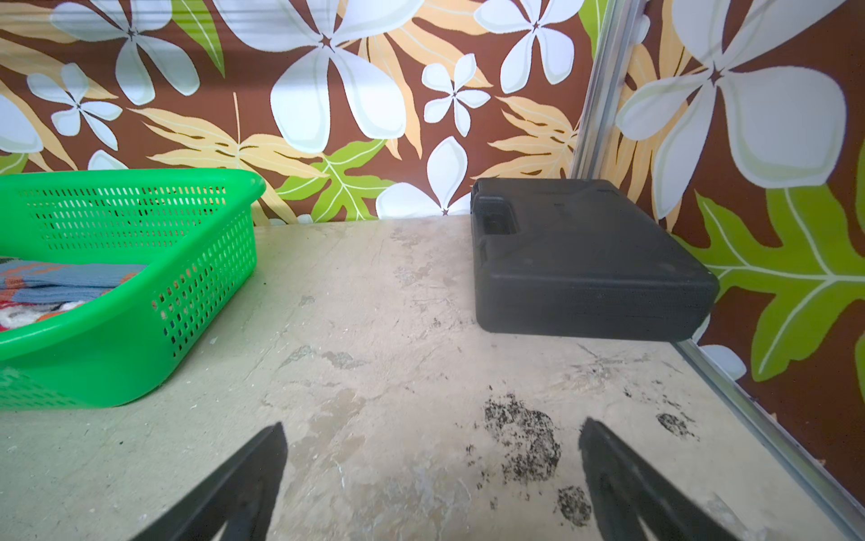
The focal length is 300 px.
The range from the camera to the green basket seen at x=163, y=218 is 371 millimeters.
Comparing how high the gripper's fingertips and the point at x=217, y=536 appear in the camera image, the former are higher.
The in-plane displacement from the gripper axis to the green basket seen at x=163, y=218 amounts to 329 millimeters left and 26 millimeters down.
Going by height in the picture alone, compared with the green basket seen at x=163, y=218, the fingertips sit lower.
